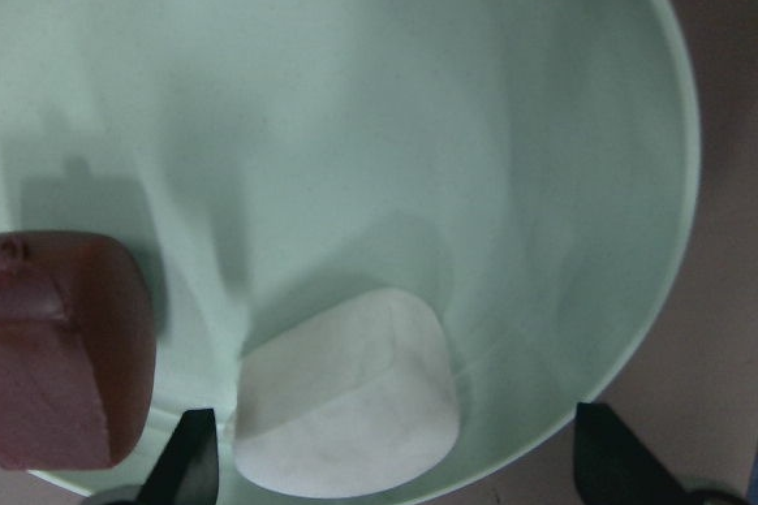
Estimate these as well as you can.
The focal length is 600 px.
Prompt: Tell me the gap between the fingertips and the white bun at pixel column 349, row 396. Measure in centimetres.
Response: 2.6 centimetres

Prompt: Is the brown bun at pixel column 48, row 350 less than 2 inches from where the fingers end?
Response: no

